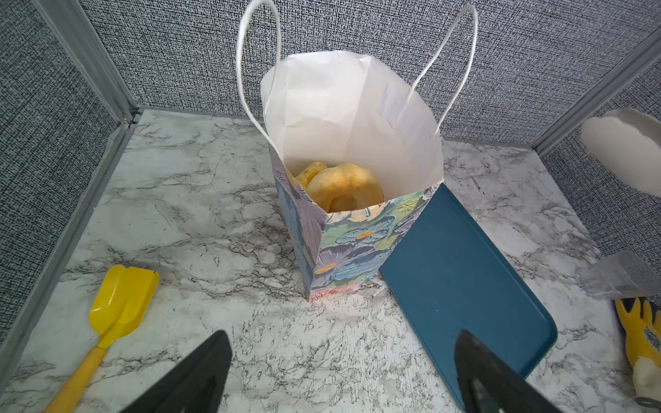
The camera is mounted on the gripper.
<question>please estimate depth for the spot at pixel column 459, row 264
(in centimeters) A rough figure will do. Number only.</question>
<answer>47</answer>
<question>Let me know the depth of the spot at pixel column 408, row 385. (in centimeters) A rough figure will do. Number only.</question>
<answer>36</answer>
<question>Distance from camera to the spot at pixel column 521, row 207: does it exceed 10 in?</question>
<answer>Yes</answer>
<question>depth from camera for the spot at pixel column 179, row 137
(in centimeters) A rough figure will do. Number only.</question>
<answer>50</answer>
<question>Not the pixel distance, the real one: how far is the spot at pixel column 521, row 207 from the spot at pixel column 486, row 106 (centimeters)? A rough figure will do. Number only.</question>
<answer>28</answer>
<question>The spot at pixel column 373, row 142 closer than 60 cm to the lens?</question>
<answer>Yes</answer>
